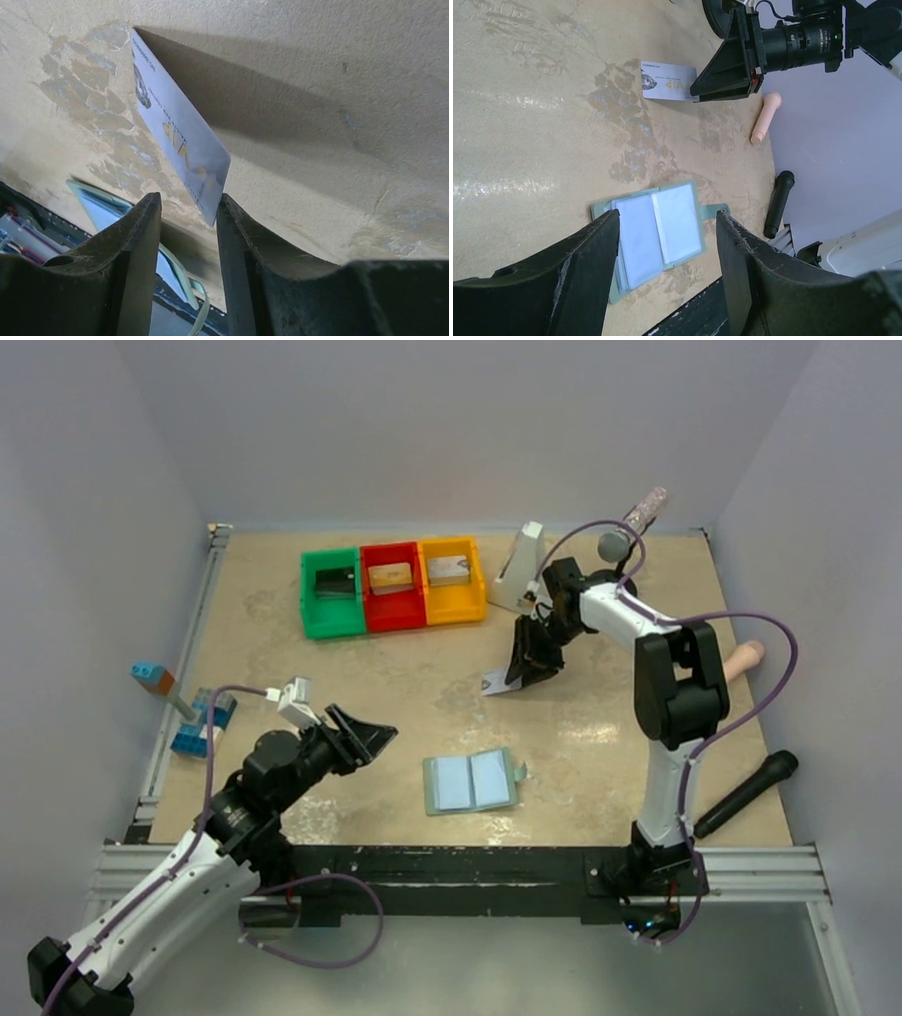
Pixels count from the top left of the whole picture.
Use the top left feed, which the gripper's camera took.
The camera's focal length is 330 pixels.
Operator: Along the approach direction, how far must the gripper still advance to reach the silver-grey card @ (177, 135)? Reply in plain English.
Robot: Along the tool axis, the silver-grey card @ (177, 135) sits beyond the tool tip by 2.5cm.
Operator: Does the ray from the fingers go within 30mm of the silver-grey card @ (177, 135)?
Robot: yes
